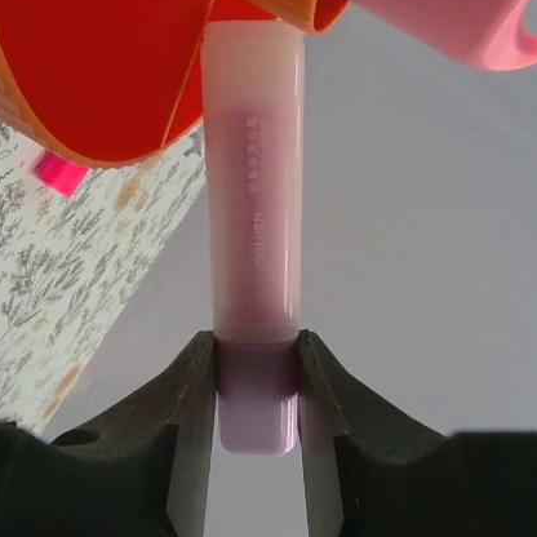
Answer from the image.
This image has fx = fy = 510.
Q1. How far must the jaws travel forward to reach the level of the pale pink tube at (x=252, y=58)?
A1. 0.026 meters.

Q2. what's the side-to-side gap from the fingers to the pale pink tube at (x=252, y=58)
A2. 0.001 meters left.

